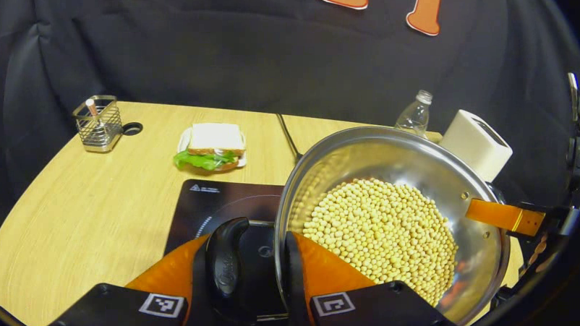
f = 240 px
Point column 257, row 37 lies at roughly 515 mm from the camera.
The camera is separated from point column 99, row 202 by 274 mm.
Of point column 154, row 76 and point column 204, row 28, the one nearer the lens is point column 204, row 28.
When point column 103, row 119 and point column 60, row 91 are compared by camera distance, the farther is point column 60, row 91.
